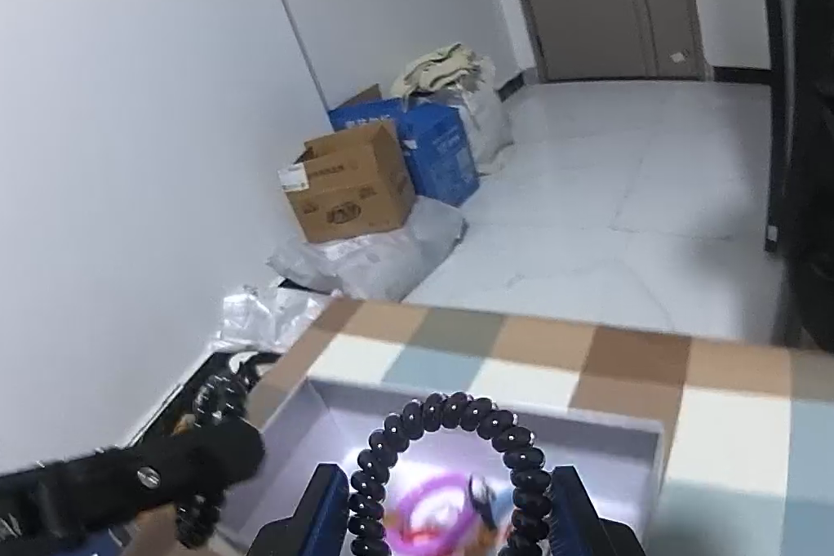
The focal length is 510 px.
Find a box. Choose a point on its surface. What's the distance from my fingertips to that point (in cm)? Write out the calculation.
Where the fingertips would meet: at (453, 486), depth ≈ 12.9 cm
Box: at (346, 187), depth ≈ 108.4 cm
Ahead = object depth − fingertip depth = 108.4 − 12.9 = 95.5 cm
Right of the fingertips ≈ -23.4 cm
Down from the fingertips ≈ -39.8 cm
Total distance = √(ahead² + right² + down²) = √(95.5² + (-23.4)² + (-39.8)²) = 106.1 cm
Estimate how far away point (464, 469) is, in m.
0.249
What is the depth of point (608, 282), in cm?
101.1
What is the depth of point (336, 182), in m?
1.079
